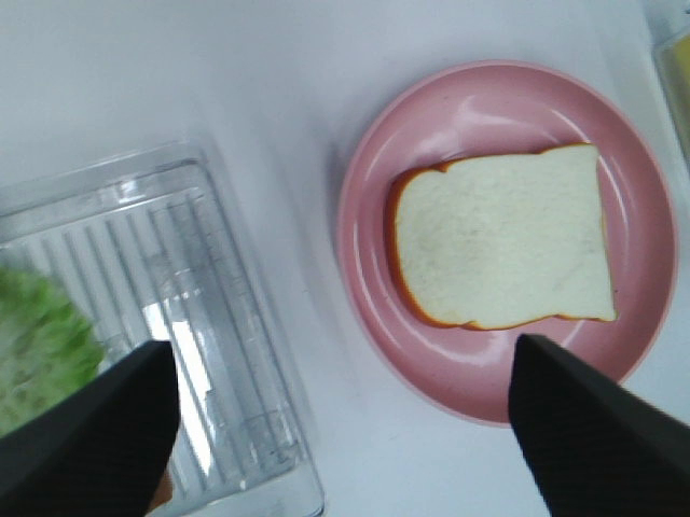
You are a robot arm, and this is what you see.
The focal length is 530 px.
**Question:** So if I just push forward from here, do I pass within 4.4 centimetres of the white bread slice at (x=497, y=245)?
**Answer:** No

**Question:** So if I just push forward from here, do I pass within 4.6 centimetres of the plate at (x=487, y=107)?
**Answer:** No

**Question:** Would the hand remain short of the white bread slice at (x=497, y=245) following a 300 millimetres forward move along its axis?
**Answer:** No

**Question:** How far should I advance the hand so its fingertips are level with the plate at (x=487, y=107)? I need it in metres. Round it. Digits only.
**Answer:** 0.23

